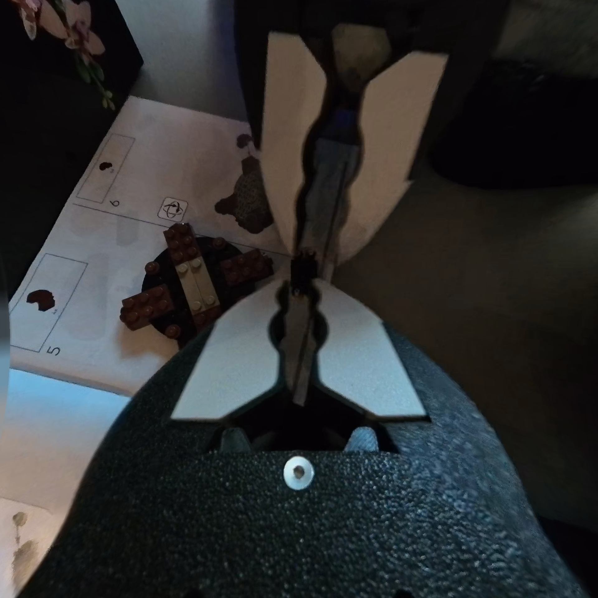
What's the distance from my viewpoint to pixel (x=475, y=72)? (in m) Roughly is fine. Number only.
0.09

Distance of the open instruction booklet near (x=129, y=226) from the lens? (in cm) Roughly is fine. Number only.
16

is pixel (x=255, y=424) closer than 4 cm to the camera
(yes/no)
no

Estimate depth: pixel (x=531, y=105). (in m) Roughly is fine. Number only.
0.18

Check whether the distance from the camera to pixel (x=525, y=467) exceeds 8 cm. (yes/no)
yes

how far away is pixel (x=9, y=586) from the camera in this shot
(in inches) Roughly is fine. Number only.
4

